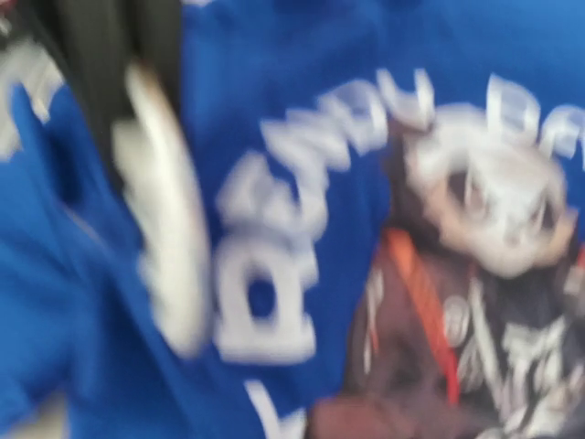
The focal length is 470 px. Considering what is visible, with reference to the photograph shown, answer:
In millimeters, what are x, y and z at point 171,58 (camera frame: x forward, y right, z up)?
(70, -18, 25)

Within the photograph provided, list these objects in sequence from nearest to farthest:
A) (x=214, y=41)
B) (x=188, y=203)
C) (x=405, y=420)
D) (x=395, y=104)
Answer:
(x=188, y=203) < (x=405, y=420) < (x=395, y=104) < (x=214, y=41)

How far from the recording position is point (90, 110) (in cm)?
8.9

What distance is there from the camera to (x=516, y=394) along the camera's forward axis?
0.137 meters

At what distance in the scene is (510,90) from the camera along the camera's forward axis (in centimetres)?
22.0

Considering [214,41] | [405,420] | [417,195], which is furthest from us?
[214,41]

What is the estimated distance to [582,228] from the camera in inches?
6.70

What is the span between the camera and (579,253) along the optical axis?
164 millimetres

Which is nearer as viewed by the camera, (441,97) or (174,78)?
(174,78)

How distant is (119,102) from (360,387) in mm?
111

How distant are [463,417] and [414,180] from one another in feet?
0.314

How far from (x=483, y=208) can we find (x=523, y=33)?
135mm

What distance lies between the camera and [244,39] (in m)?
0.245

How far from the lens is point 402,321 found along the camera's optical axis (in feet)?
0.511

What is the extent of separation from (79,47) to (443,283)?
0.140 m

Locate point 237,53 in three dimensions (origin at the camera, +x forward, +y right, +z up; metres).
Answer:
(0.240, -0.027, 0.089)

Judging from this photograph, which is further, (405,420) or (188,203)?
(405,420)

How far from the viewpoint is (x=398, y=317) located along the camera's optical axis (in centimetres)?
15.6

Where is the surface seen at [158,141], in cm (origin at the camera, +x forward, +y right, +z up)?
(6.8, -1.9, 1.2)

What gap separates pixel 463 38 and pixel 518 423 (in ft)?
0.655

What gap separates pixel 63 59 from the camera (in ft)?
0.311

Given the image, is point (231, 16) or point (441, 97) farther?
point (231, 16)

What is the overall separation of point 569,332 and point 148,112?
154 millimetres
